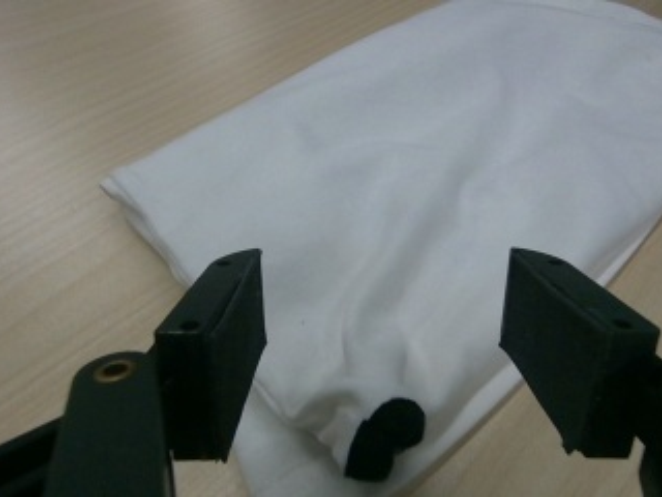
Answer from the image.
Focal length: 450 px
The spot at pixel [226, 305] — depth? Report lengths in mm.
80 mm
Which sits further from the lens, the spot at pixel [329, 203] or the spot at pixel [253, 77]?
The spot at pixel [253, 77]
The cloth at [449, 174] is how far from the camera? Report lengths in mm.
185 mm
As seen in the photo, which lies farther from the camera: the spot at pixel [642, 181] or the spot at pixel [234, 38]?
The spot at pixel [234, 38]
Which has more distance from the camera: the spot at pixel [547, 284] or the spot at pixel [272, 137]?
The spot at pixel [272, 137]
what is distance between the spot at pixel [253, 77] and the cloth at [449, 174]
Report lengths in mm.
148 mm
